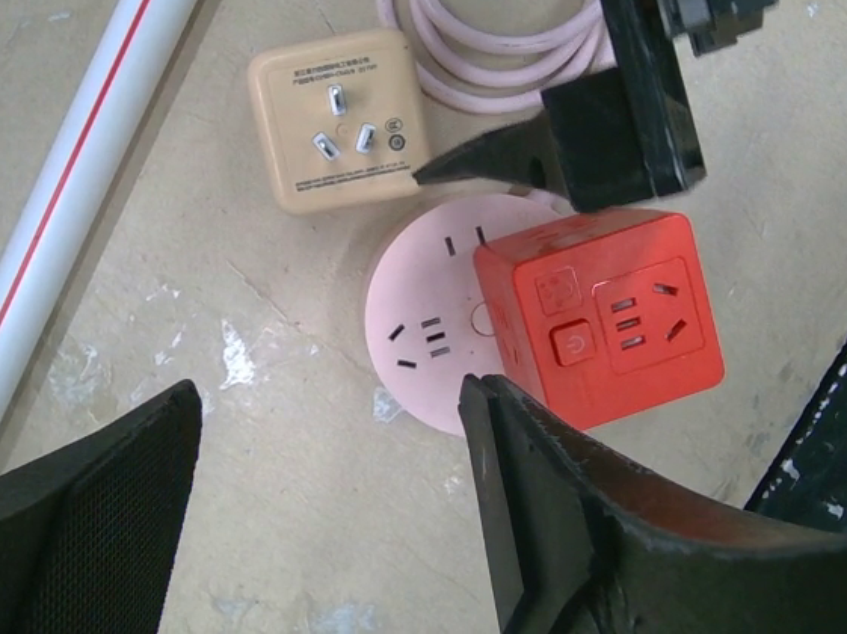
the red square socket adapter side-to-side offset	7.5 cm right
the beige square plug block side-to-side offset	0.6 cm left
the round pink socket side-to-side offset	2.8 cm right
